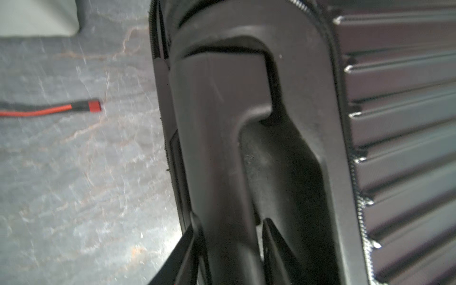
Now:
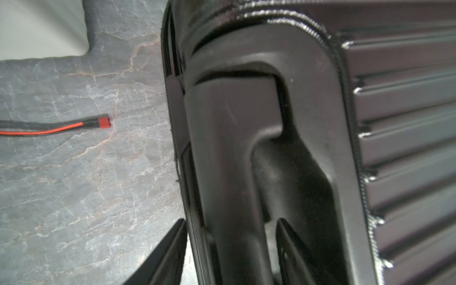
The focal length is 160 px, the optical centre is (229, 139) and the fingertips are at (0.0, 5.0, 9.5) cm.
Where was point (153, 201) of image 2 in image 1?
[144, 188]
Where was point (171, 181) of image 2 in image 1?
[163, 168]
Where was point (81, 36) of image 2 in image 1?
[71, 15]
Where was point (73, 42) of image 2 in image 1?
[62, 21]
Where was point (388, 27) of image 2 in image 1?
[382, 3]
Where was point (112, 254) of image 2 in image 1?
[101, 240]
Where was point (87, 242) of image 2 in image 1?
[75, 228]
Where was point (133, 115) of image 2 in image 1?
[125, 100]
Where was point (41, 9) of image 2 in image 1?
out of view
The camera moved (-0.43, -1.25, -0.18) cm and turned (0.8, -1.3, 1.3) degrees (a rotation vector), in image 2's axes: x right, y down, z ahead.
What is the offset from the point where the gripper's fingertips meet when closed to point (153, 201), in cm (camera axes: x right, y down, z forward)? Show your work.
In image 1: (144, 188)
Lens distortion: small
With the camera's turn undone = (144, 188) rotated by (-0.8, 1.3, -1.3) degrees = (149, 192)
Shift in y = 192 − 201 = -9 px, too small to triangulate
Estimated depth ≈ 23.6 cm
Right of the camera ≈ -11.2 cm
Down from the camera ≈ 8.6 cm
From the fingertips = (right, down, depth) − fingertips = (-11.2, 8.6, 23.6) − (0.0, 5.0, 9.5) = (-11.2, 3.6, 14.1) cm
Is that point where the fingertips would close? no
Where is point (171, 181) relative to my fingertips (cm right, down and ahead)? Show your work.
In image 1: (163, 168)
Lens distortion: small, but non-square pixels can throw off triangulation
Estimated depth ≈ 24.2 cm
Right of the camera ≈ -8.8 cm
Down from the camera ≈ 6.0 cm
From the fingertips = (right, down, depth) − fingertips = (-8.8, 6.0, 24.2) − (0.0, 5.0, 9.5) = (-8.8, 1.0, 14.7) cm
Is that point where the fingertips would close? no
